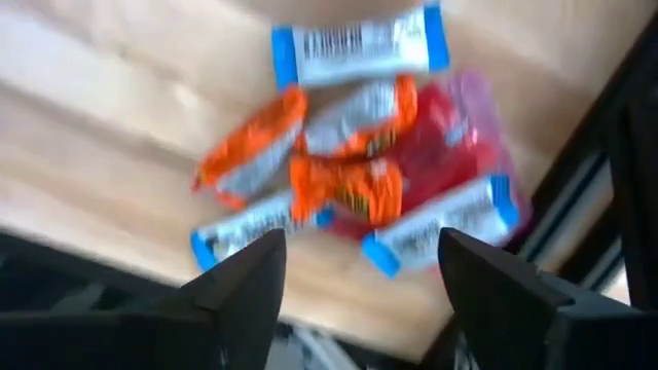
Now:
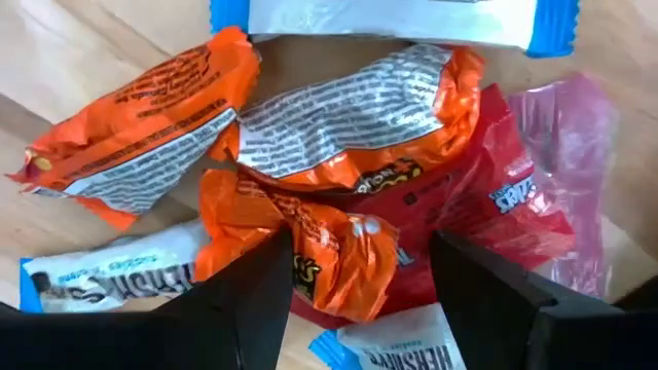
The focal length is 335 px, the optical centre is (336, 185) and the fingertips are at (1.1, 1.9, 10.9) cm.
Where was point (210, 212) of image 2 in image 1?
[295, 181]
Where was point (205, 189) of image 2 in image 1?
[292, 169]
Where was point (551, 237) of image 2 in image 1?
[483, 156]
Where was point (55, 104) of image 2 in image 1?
[196, 144]
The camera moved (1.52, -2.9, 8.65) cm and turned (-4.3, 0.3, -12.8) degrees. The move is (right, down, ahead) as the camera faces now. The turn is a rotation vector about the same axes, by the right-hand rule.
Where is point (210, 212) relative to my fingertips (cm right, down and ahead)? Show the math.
Match in image 1: (295, 181)
Lens distortion: small
Corrected for the turn = (295, 181) rotated by (4.3, -0.3, 12.8) degrees = (298, 147)
Disparity in x = 298 - 210 = 88 px
Pixels from centre = 298 - 336 = -38 px
Depth = (focal length * move right - pixels from centre * move ahead) / disparity = (335 * 1.52 - (-38) * 8.65) / 88 = (509.2 - (-328.7)) / 88 = 837.9 / 88 = 9.5 cm
Right of the camera = (x - centre x) * depth / focal length = (210 - 336) * 9.5 / 335 = -3.6 cm
Down from the camera = (y - centre y) * depth / focal length = (212 - 185) * 9.5 / 335 = 0.8 cm
Offset = (right, down, depth) - fingertips = (-3.6, 0.8, 9.5) - (1.1, 1.9, 10.9) = (-4.7, -1.1, -1.4) cm
Would closing now pinch that exact spot? maybe
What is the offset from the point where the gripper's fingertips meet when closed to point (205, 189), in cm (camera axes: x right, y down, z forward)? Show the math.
Match in image 1: (292, 169)
Lens distortion: small
Corrected for the turn = (292, 169) rotated by (4.3, -0.3, 12.8) degrees = (297, 134)
Disparity in x = 297 - 205 = 92 px
Pixels from centre = 297 - 336 = -39 px
Depth = (focal length * move right - pixels from centre * move ahead) / disparity = (335 * 1.52 - (-39) * 8.65) / 92 = (509.2 - (-337.35)) / 92 = 846.55 / 92 = 9.2 cm
Right of the camera = (x - centre x) * depth / focal length = (205 - 336) * 9.2 / 335 = -3.6 cm
Down from the camera = (y - centre y) * depth / focal length = (189 - 185) * 9.2 / 335 = 0.1 cm
Offset = (right, down, depth) - fingertips = (-3.6, 0.1, 9.2) - (1.1, 1.9, 10.9) = (-4.7, -1.8, -1.7) cm
Would closing now pinch that exact spot? no
